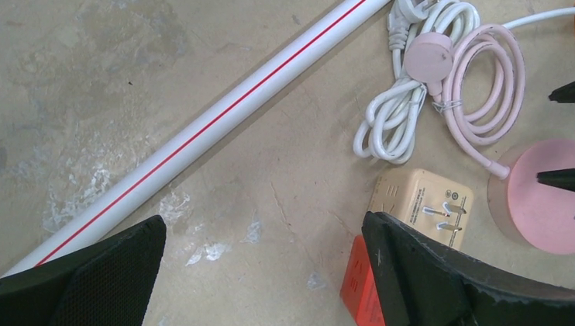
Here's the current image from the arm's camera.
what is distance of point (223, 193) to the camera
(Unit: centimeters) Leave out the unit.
29

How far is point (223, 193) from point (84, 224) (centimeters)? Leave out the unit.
11

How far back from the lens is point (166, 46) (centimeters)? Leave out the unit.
29

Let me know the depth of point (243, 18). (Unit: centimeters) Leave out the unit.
30

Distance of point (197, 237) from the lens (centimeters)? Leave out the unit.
28

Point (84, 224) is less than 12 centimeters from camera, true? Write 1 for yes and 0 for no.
0

